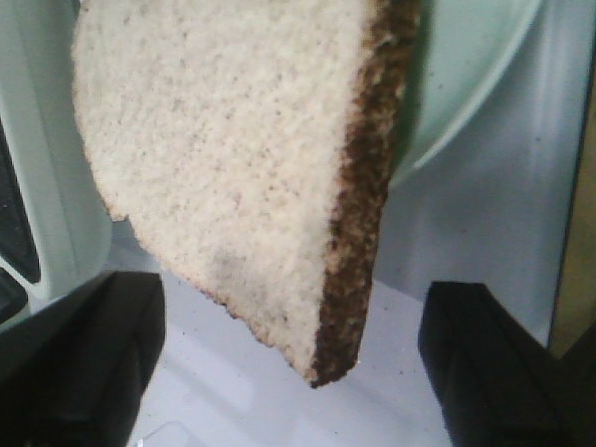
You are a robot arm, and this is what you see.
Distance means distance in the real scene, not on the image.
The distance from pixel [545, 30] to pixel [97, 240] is 21.2 centimetres.
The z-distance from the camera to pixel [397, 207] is 15.2 centimetres.
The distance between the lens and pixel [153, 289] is 10.2 centimetres.
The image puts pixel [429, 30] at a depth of 12.0 centimetres.
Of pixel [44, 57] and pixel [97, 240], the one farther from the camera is pixel [97, 240].
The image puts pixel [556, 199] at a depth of 12.0 centimetres.
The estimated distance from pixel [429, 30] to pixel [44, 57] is 16.2 centimetres.
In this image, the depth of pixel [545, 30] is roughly 10.9 centimetres.
